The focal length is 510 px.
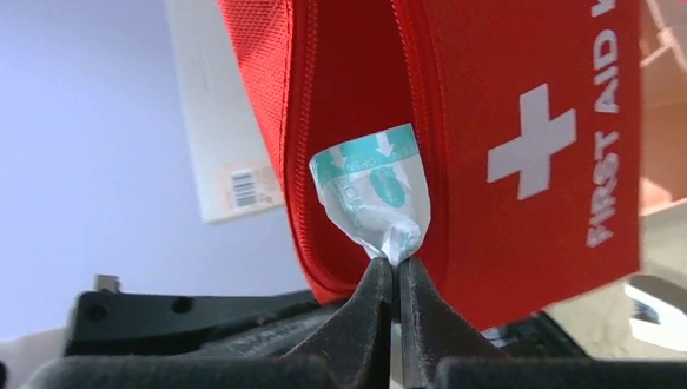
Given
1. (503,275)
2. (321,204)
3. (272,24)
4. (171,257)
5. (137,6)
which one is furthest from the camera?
(171,257)

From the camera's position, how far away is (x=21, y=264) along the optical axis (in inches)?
25.45

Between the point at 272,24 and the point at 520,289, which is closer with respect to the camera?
the point at 272,24

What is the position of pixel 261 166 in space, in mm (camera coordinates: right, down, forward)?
(-62, -21, 406)

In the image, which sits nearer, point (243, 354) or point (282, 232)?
point (243, 354)

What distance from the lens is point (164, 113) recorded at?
2.054 feet

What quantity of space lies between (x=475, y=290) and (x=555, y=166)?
5.1 centimetres

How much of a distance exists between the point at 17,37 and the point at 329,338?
61.2 centimetres

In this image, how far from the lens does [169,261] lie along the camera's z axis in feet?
2.277

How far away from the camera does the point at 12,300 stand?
2.155 ft

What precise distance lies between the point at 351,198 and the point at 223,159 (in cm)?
28.7

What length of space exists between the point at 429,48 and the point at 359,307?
0.219ft

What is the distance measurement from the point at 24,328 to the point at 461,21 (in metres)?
0.718

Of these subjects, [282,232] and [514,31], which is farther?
[282,232]

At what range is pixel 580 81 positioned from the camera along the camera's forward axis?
0.512 ft

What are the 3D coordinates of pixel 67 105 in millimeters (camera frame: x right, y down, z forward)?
(-300, -97, 601)

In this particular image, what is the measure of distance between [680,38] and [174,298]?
0.238m

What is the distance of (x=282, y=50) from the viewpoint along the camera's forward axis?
0.412 feet

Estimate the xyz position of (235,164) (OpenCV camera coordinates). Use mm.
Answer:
(-82, -23, 408)

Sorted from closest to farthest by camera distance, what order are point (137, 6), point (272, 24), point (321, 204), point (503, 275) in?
1. point (272, 24)
2. point (321, 204)
3. point (503, 275)
4. point (137, 6)

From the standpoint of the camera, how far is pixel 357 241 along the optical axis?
5.57 inches

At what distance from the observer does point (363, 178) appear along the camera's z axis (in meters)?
0.139

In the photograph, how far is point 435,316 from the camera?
96 mm
